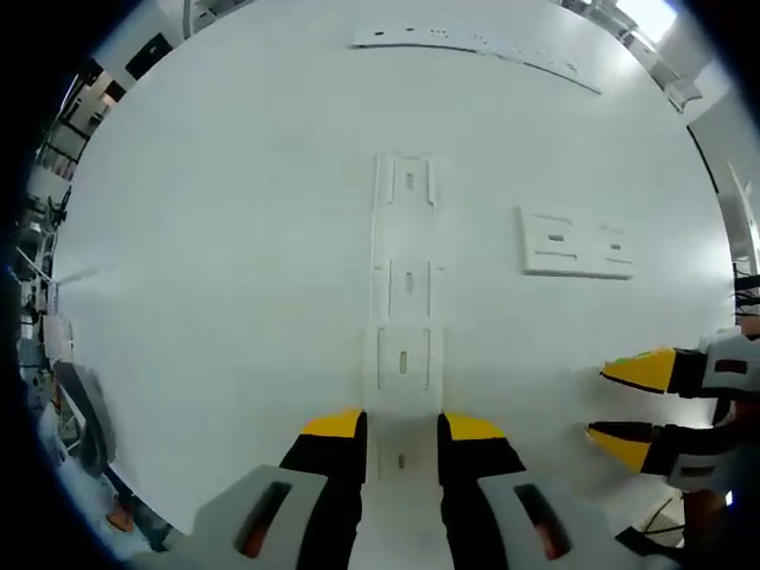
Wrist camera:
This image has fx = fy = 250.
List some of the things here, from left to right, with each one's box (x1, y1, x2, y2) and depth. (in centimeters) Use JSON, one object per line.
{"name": "white rectangular plastic plate", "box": [363, 325, 443, 418], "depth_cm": 12.3}
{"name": "white rectangular plastic plate", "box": [518, 208, 635, 279], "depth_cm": 12.8}

